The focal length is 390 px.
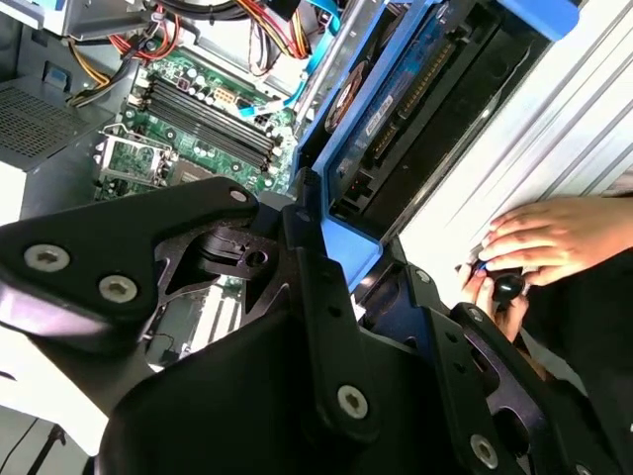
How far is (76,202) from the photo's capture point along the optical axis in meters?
0.407

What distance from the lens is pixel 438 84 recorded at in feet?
0.388

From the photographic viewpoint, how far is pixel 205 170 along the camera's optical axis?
1.393ft

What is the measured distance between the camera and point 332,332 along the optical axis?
0.255 ft

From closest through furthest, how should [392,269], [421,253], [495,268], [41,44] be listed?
[392,269]
[41,44]
[495,268]
[421,253]

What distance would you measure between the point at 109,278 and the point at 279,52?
355 mm

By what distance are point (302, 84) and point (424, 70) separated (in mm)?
228

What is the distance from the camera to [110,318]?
0.062 metres

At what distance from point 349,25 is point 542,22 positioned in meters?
0.164

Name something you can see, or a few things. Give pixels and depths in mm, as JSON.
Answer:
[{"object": "disk", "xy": [396, 110], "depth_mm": 124}]

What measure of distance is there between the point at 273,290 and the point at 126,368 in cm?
4.2

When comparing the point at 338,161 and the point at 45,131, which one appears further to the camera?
the point at 45,131

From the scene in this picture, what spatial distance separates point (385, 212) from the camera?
0.138 meters

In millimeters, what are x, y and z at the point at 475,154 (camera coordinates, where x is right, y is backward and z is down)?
(181, -440, -91)

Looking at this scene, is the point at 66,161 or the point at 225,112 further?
the point at 225,112

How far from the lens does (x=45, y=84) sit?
1.264 ft

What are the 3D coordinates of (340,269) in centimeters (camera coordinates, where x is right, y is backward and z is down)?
(0.6, -9.8, 0.9)

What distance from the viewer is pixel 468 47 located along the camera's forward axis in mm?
113
